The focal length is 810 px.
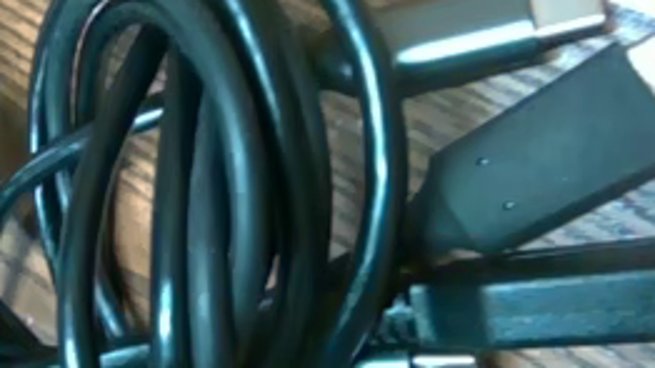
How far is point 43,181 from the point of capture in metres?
0.13

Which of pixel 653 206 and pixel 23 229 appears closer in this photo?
pixel 653 206

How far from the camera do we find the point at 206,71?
8.8 cm

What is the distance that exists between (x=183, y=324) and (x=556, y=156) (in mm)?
46

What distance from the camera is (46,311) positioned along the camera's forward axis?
154 mm

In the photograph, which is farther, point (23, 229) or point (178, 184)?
point (23, 229)

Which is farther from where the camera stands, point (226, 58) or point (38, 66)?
point (38, 66)

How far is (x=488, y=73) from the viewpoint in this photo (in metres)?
0.11

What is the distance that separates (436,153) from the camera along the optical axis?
10.7 cm

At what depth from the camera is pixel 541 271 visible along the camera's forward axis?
9.3 centimetres

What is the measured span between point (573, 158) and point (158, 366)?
5.2cm

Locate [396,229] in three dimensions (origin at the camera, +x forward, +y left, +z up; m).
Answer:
(0.096, -0.007, -0.005)

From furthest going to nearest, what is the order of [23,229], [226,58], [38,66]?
[23,229]
[38,66]
[226,58]

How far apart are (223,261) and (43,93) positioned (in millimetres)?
54

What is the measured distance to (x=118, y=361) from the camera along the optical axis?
0.338ft

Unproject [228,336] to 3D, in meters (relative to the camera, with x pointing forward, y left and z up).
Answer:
(0.088, 0.011, -0.017)

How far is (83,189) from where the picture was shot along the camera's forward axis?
0.10 meters

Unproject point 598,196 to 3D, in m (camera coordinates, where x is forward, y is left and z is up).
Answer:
(0.099, -0.029, -0.001)

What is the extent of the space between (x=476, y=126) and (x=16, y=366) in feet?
0.25

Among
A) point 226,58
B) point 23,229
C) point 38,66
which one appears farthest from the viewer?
point 23,229

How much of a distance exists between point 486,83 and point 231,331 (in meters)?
0.05

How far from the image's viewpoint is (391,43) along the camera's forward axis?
0.350 ft
